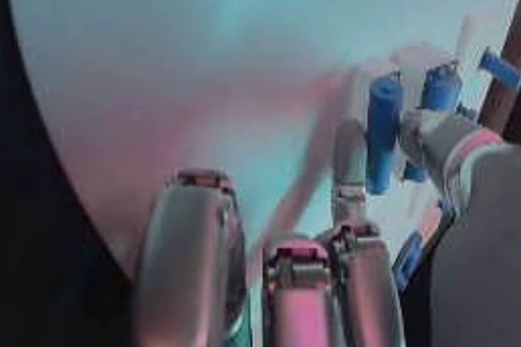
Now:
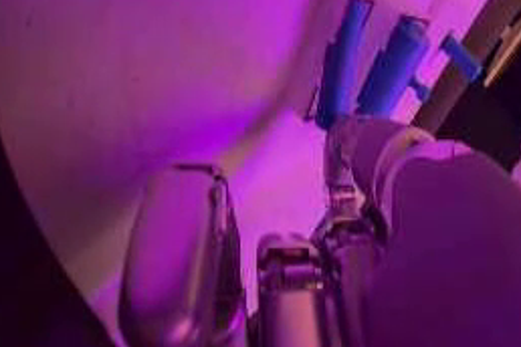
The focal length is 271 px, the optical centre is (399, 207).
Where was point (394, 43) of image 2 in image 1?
[427, 98]
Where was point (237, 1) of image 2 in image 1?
[280, 121]
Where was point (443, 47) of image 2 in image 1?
[482, 66]
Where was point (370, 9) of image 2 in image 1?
[397, 79]
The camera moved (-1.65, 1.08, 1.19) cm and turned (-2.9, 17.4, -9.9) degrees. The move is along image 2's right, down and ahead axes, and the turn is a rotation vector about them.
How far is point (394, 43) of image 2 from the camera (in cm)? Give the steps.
Same point in image 1: (427, 98)
Lens distortion: too large to triangulate
Estimated depth ~ 12.8 cm
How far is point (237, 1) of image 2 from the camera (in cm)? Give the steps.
Same point in image 1: (280, 121)
Lens distortion: too large to triangulate
Estimated depth ~ 6.7 cm
